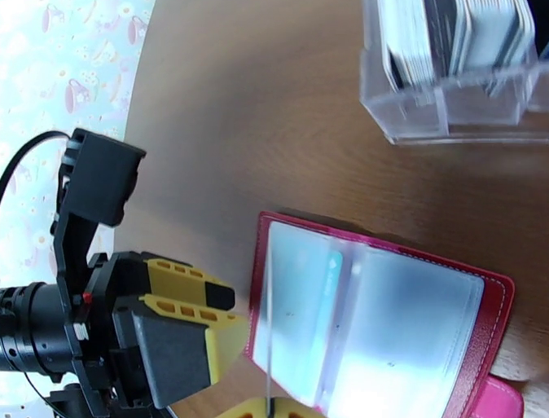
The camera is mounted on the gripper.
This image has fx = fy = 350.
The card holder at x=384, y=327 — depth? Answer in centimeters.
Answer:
14.7cm
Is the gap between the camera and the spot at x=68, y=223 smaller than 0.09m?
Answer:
No
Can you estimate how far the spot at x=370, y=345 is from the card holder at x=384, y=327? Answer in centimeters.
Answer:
1.2cm
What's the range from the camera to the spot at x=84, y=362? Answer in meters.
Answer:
0.138m
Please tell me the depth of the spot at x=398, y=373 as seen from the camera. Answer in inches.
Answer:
5.4in
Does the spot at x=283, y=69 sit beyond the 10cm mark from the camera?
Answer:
Yes
